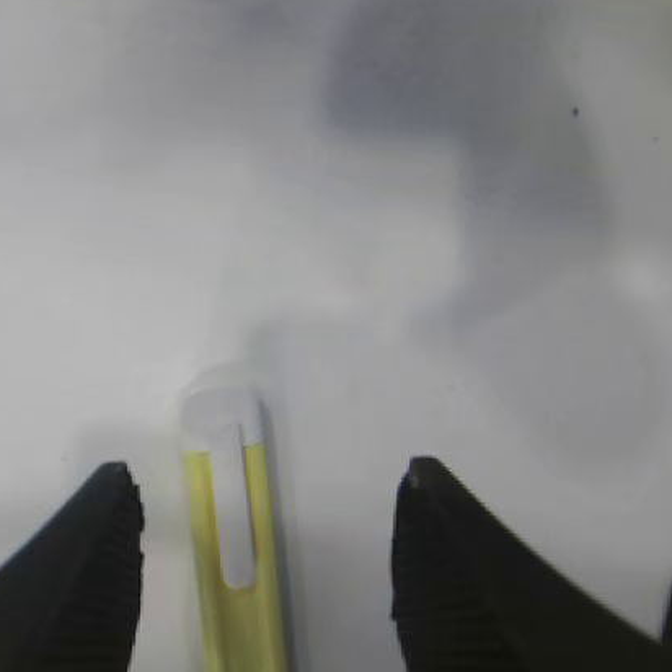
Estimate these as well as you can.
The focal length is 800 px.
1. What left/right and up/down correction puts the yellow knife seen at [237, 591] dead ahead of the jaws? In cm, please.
0.5 cm left, then 3.5 cm down.
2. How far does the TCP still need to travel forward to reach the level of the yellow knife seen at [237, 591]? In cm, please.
1.5 cm.
